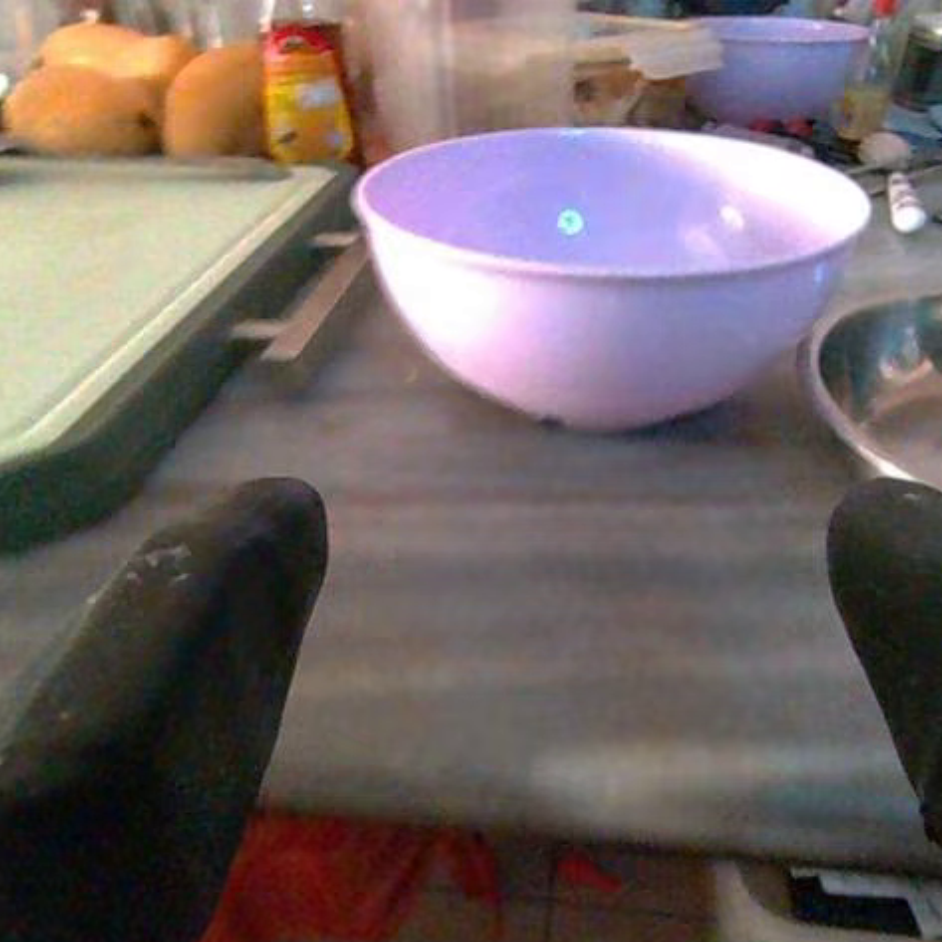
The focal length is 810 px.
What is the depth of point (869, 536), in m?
0.09
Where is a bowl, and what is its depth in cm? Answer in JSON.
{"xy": [598, 277], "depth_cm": 16.7}
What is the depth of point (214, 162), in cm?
37.8
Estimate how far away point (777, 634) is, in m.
0.17
